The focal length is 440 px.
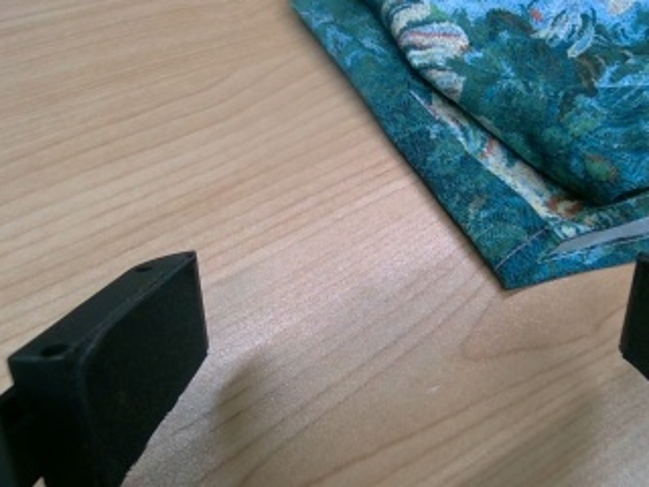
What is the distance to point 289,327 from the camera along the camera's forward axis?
11.2 centimetres

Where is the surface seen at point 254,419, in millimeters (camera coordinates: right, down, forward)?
(-16, 40, 101)

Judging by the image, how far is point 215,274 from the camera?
0.123 m

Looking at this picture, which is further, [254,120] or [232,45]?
[232,45]

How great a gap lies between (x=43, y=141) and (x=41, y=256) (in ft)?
0.159

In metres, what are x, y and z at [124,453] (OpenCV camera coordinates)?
(-0.029, 0.031, 0.068)

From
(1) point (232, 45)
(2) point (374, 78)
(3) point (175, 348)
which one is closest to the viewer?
(3) point (175, 348)

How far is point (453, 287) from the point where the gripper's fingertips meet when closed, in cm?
1.4

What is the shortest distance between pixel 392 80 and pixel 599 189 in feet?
0.253

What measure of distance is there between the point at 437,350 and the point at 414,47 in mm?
108

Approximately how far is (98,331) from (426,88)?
0.431 feet

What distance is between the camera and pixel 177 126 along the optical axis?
15.5 centimetres

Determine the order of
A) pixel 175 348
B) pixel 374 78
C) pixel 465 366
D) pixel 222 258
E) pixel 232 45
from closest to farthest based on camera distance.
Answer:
pixel 175 348 < pixel 465 366 < pixel 222 258 < pixel 374 78 < pixel 232 45

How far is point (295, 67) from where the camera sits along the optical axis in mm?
168

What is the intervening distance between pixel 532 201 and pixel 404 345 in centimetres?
5.5

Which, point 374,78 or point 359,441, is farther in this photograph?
point 374,78

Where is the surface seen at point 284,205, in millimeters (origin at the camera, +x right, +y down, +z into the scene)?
(-11, -11, 133)

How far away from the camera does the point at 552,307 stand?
0.108m

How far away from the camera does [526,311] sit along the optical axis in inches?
4.24

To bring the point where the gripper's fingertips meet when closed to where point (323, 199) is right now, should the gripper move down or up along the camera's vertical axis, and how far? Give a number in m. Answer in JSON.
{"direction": "up", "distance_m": 0.021}

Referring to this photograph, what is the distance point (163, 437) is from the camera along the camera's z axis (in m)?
0.101

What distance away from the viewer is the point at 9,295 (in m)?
0.125

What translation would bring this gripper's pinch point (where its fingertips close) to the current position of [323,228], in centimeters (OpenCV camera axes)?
(-2.1, -1.2, 1.5)

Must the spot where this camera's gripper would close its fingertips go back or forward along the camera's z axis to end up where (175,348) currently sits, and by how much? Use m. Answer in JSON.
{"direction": "back", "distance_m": 0.030}

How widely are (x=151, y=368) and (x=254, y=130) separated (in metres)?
0.096

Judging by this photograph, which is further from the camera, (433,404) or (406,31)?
(406,31)

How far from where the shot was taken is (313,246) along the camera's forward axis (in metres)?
0.124
